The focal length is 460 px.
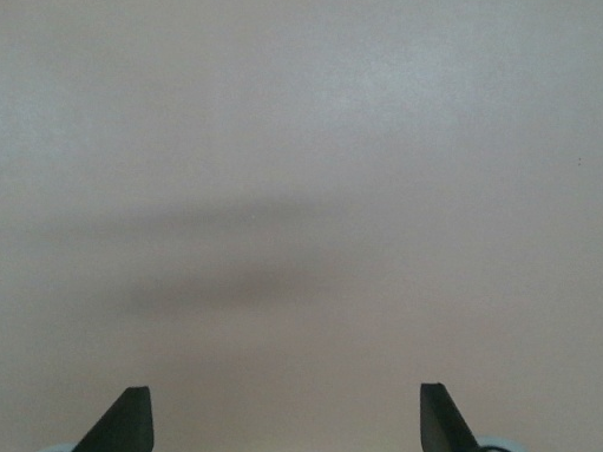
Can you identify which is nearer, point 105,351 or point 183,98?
point 183,98

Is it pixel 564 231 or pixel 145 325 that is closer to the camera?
pixel 564 231

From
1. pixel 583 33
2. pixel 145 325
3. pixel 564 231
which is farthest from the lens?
pixel 145 325

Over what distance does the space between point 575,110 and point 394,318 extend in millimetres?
357

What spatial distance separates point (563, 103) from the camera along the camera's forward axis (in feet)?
1.85

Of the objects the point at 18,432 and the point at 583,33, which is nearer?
the point at 583,33

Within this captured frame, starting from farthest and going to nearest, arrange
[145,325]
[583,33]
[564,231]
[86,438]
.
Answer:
[145,325]
[564,231]
[583,33]
[86,438]

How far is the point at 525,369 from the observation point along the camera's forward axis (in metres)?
0.63

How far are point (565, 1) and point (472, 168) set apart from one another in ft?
0.74

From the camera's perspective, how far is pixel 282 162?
0.60 metres

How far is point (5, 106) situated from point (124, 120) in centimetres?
15.8

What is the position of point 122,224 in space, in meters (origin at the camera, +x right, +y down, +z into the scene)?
(-0.242, -0.002, 0.623)

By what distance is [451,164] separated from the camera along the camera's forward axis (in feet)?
1.93

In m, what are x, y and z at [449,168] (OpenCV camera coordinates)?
(0.192, -0.075, 0.588)

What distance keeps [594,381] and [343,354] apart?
359 millimetres

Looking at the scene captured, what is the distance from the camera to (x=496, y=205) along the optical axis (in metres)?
0.59

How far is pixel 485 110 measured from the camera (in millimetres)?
572

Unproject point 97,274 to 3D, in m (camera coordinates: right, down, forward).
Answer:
(-0.281, 0.067, 0.635)

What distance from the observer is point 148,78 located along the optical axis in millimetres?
588

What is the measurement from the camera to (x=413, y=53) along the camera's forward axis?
56.4 cm

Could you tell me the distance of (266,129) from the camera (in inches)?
23.34

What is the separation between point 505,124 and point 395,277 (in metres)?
0.24

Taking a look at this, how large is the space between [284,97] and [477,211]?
0.960 ft
